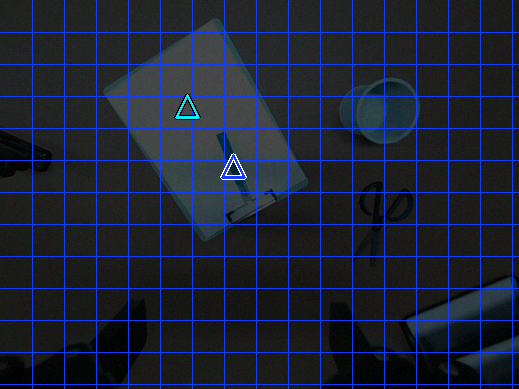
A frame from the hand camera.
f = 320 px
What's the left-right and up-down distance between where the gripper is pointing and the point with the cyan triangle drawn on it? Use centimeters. left: 10.8; up: 16.5
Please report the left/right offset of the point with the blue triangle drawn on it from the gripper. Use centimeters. left: 3.4
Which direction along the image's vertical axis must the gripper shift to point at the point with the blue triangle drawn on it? up
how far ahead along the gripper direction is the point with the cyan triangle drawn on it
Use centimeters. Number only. 37.7
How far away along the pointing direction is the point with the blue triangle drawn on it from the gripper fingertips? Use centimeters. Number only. 37.9
